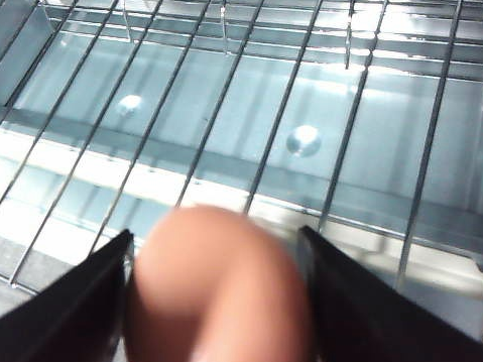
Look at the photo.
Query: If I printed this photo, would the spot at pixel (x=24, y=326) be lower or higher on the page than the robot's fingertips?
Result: lower
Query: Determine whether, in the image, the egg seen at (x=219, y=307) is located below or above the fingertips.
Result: below
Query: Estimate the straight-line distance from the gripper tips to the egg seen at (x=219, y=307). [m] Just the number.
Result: 0.03
